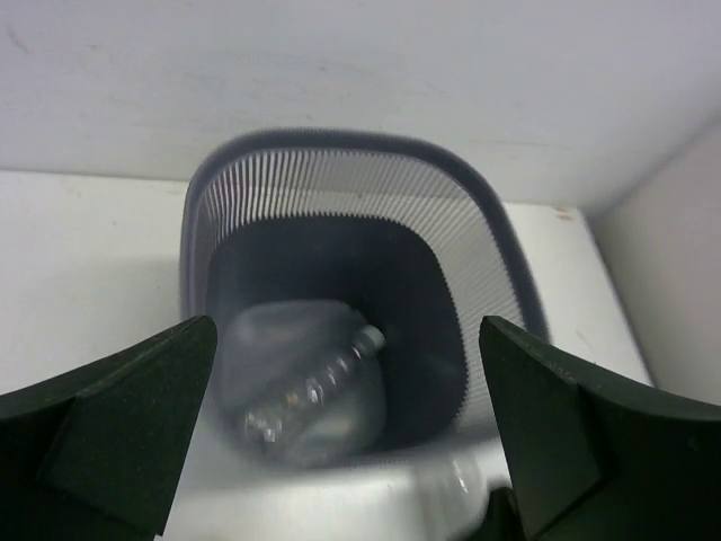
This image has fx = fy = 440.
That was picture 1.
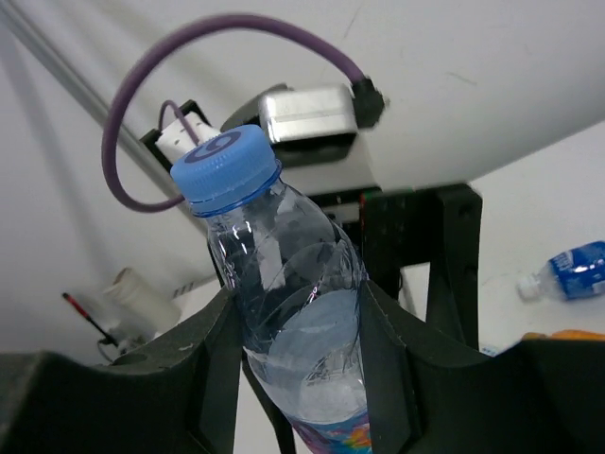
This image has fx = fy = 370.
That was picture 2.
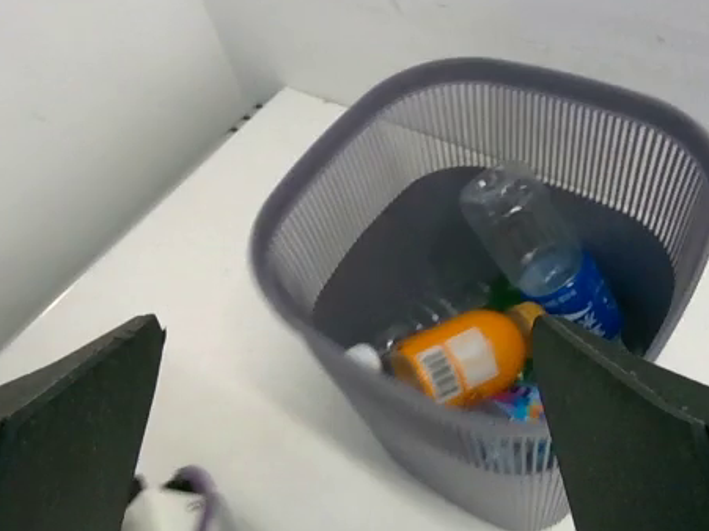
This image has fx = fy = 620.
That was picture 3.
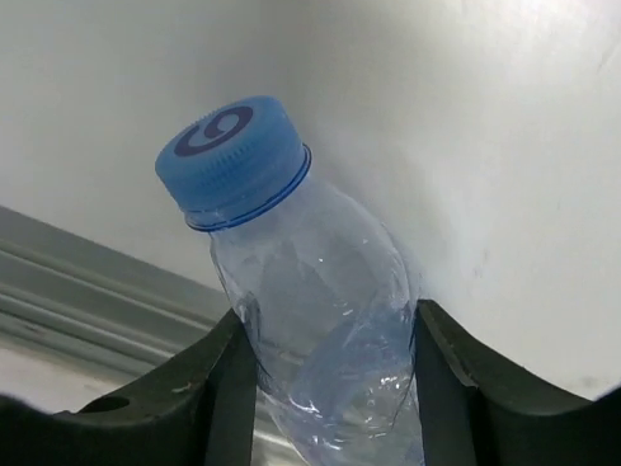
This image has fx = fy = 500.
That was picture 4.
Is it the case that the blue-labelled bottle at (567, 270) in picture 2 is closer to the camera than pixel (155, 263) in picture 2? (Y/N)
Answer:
Y
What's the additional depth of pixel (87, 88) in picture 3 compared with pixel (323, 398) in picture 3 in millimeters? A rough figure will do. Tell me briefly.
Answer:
About 189 millimetres further away.
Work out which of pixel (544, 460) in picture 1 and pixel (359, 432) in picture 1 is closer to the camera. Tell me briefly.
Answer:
Pixel (544, 460) in picture 1, it seems.
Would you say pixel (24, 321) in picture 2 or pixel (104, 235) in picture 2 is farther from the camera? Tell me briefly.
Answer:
Probably pixel (24, 321) in picture 2.
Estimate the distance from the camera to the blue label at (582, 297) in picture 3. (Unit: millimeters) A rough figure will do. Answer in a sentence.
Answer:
The depth is 490 millimetres.
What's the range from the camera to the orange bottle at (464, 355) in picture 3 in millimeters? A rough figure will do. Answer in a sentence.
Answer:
It's 444 millimetres away.
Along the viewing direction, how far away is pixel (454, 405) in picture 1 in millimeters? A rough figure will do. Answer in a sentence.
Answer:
That's 396 millimetres.
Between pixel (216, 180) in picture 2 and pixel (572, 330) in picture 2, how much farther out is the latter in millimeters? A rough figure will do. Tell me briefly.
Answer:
Approximately 313 millimetres.
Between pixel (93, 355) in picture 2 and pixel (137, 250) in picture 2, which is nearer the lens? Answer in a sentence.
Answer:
It's pixel (137, 250) in picture 2.
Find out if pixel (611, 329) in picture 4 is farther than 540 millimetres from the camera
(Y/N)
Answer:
N
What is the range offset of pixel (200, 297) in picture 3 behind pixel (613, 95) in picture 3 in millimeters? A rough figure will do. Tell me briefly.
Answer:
About 348 millimetres.
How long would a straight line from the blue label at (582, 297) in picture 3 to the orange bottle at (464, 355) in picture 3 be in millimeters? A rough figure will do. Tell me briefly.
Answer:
Approximately 119 millimetres.
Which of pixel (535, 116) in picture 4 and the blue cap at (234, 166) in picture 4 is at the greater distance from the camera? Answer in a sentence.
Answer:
Pixel (535, 116) in picture 4 is further away.
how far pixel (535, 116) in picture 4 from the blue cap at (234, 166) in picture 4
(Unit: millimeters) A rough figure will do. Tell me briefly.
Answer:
Just about 114 millimetres.
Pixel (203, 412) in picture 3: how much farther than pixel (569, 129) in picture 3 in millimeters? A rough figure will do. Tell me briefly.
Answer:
214 millimetres farther.
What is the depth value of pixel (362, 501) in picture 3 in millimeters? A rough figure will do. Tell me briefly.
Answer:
Somewhere near 569 millimetres.
